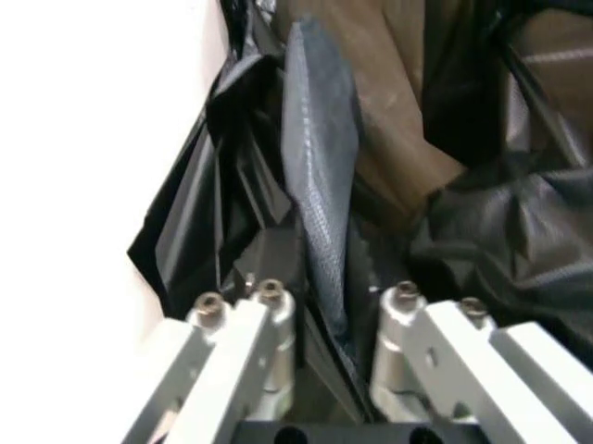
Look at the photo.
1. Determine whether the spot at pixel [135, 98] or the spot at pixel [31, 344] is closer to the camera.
The spot at pixel [31, 344].
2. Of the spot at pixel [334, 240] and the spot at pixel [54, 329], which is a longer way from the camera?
The spot at pixel [54, 329].
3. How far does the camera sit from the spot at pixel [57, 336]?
7.6 inches.
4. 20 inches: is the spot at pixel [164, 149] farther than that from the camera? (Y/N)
N.
